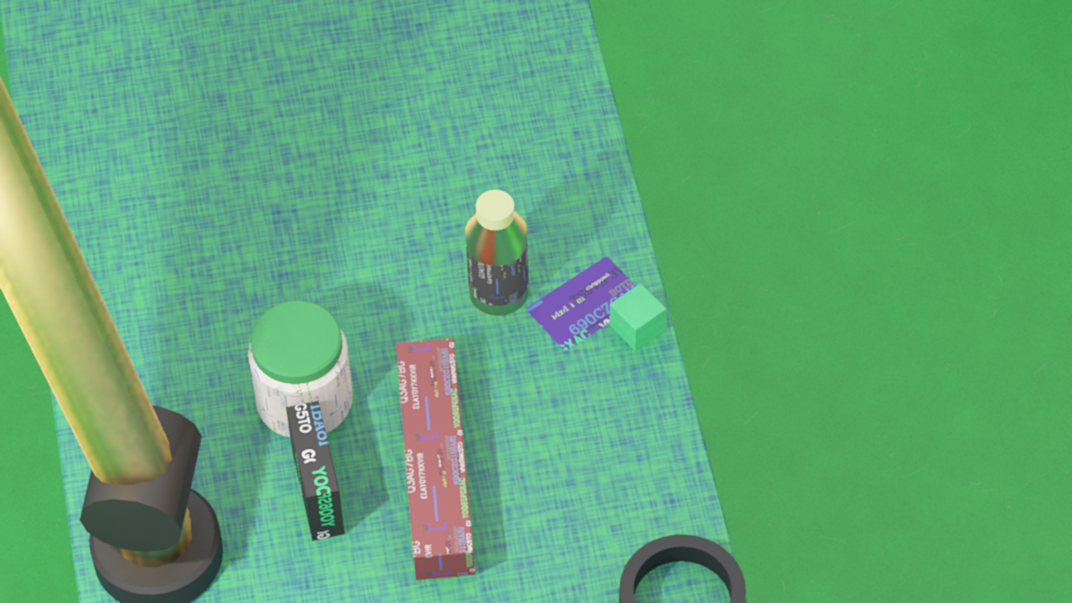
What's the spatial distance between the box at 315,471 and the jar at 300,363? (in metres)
0.09 meters.
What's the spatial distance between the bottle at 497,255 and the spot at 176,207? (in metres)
0.31 meters.
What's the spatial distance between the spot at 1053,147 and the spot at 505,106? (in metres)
1.00 meters.
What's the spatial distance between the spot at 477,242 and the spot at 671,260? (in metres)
0.94 meters.
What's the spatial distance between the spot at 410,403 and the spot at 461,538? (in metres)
0.13 meters.
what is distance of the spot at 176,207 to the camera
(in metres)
2.79 meters.
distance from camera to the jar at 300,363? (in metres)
2.59 meters.
